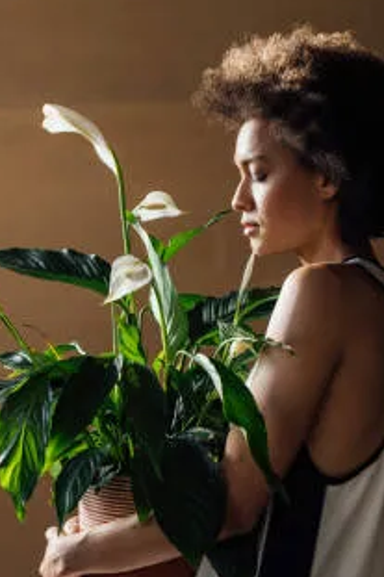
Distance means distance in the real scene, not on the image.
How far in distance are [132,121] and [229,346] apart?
7.20ft

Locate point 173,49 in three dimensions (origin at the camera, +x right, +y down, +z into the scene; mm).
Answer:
(-57, -728, 3829)

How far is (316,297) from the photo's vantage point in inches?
60.4

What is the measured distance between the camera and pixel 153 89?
383 centimetres

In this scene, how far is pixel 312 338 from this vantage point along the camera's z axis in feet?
4.99

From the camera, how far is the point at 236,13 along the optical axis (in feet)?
12.5

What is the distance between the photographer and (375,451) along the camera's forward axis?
156 cm

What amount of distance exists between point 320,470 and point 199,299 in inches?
14.7

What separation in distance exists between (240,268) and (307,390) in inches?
90.9

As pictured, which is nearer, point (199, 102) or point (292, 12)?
point (199, 102)

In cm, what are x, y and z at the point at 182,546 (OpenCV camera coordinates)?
(-1, 29, 144)

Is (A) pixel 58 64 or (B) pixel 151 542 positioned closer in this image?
(B) pixel 151 542

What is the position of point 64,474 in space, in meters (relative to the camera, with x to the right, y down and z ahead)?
(-0.15, 0.22, 1.55)

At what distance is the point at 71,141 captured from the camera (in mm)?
3851

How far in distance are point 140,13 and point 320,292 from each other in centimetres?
246

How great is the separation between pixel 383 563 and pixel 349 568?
0.05 meters

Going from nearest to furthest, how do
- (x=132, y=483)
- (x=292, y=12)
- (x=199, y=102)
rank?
(x=132, y=483) → (x=199, y=102) → (x=292, y=12)

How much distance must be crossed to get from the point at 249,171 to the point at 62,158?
2194 mm

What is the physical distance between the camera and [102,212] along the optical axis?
384cm

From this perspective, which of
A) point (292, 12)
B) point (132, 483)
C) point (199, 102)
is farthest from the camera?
point (292, 12)

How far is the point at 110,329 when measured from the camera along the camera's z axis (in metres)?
3.82

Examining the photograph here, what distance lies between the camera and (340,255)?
169cm

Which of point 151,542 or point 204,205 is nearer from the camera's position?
point 151,542
